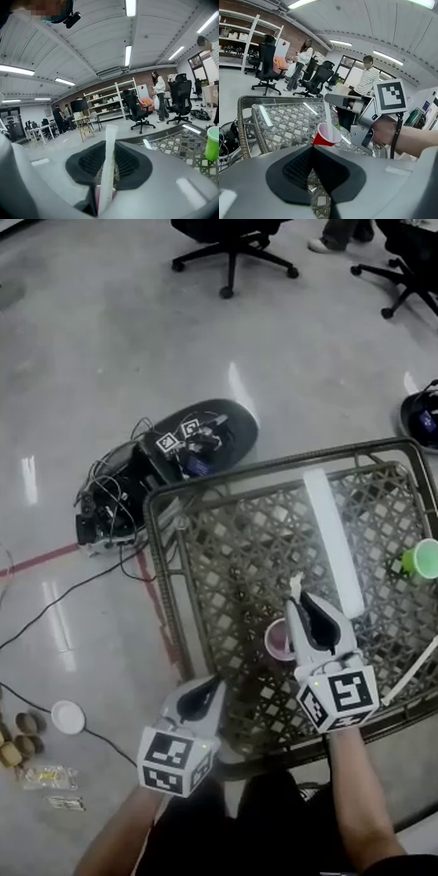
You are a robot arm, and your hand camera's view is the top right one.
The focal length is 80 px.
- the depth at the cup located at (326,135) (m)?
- From the lens, the cup located at (326,135) is about 0.26 meters away.
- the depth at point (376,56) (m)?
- From the lens, point (376,56) is about 3.76 meters away.
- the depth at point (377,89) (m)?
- From the lens, point (377,89) is about 0.15 meters away.
